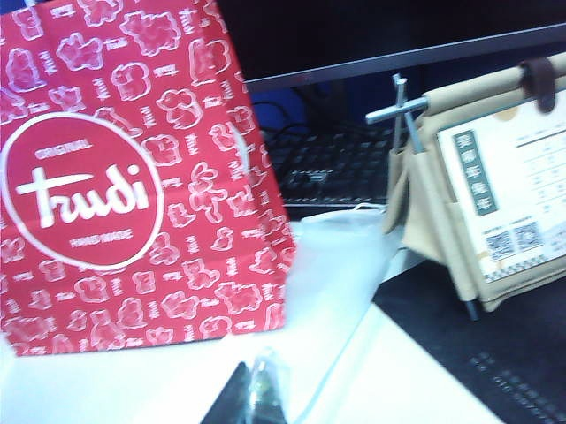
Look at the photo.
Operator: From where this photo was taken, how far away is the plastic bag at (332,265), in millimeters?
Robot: 378 millimeters
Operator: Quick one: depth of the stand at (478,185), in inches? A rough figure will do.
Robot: 11 inches
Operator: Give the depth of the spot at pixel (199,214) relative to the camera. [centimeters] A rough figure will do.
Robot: 29 centimeters
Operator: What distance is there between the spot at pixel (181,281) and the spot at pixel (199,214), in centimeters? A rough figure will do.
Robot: 6 centimeters
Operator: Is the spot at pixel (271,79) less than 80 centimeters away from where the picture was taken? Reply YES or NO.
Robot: YES
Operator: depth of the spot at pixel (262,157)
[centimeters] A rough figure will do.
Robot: 35 centimeters
